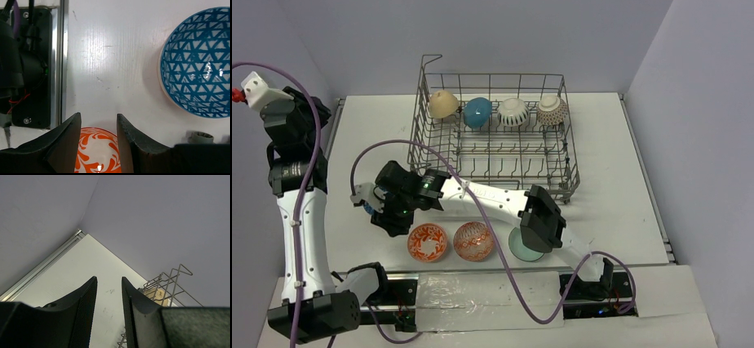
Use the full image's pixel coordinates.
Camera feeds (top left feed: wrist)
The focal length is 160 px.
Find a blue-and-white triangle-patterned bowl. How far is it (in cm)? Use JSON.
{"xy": [195, 61], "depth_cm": 21.6}
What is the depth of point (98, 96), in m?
0.268
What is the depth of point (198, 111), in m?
0.179
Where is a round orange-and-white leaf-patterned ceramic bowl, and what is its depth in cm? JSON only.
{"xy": [97, 166], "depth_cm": 26.4}
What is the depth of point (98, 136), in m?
0.255
